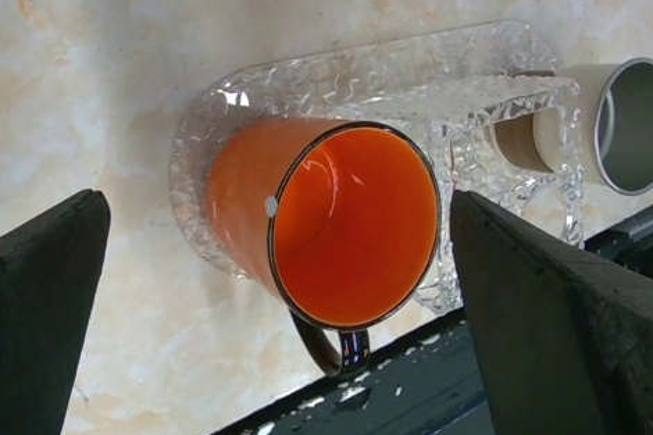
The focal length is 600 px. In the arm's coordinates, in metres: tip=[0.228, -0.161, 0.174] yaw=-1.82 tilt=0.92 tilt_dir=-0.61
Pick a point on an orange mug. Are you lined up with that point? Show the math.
Orange mug: pixel (321, 188)
Going straight down, the gripper lands at: (138, 158)
Error right in the image ≈ 0.100 m
Error up in the image ≈ -0.020 m
Image right, in the arm's axes = (cos(yaw), sin(yaw)) = (cos(-1.82), sin(-1.82)) = (-0.247, -0.969)
Image up, in the arm's axes = (-sin(yaw), cos(yaw)) = (0.969, -0.247)
Move = error right × image right + error up × image up = 0.100 × (-0.247, -0.969) + (-0.020) × (0.969, -0.247) = (-0.044, -0.092) m
New position = tip + move = (0.228, -0.161) + (-0.044, -0.092) = (0.184, -0.253) m
Distance to move = √((-0.044)² + (-0.092)²) = 0.102 m
Lined up (within 0.02 m)? 0.102 ≥ 0.02, so no
